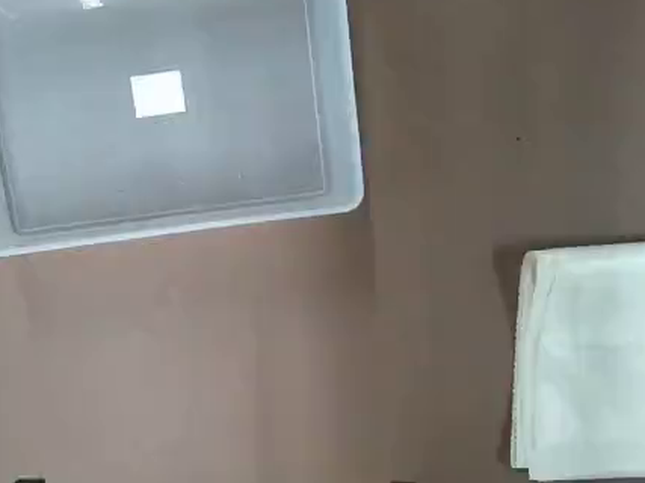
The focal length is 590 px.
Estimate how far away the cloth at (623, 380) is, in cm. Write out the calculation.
Actual size ≈ 22.8 cm
Endpoints: (623, 245), (623, 476)
Apparent size = 476 - 245 = 231 px
Depth = focal length × actual size / apparent size = 590 × 22.8 / 231 = 58.2 cm
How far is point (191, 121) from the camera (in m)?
0.534
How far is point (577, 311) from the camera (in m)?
0.549
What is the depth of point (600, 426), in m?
0.566
